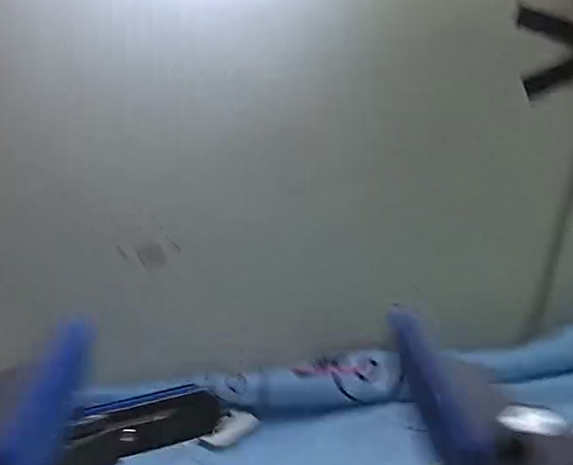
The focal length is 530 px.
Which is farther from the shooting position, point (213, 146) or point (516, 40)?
point (213, 146)

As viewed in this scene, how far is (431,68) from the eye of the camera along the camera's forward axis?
398 mm

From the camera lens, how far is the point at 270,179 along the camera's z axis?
0.487m

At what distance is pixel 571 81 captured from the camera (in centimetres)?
35.9

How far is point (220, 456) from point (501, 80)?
44.3cm

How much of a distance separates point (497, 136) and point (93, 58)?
0.405 m

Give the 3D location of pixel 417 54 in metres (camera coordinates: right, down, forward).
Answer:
(0.108, -0.141, 0.398)

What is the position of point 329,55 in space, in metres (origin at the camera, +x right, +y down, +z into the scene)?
(0.038, -0.147, 0.424)

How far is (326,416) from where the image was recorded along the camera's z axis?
50.5cm

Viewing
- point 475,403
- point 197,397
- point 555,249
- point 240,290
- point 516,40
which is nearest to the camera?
point 475,403

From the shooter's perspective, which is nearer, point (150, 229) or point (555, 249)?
point (555, 249)

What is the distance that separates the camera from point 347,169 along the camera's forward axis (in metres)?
0.456

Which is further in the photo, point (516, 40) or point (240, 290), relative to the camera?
point (240, 290)

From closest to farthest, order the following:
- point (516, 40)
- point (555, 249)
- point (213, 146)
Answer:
point (516, 40) → point (555, 249) → point (213, 146)

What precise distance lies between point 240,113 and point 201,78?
51mm

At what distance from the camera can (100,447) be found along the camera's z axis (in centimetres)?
15.5

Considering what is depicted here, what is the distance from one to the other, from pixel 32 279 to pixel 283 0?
51.2 cm

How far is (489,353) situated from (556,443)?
0.389 meters

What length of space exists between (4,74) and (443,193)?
1.716 feet

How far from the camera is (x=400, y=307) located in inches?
19.12

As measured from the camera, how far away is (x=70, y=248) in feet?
2.034

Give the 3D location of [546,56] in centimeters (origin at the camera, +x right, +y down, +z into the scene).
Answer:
(20.6, -13.2, 36.0)

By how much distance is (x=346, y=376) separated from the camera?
49.6cm
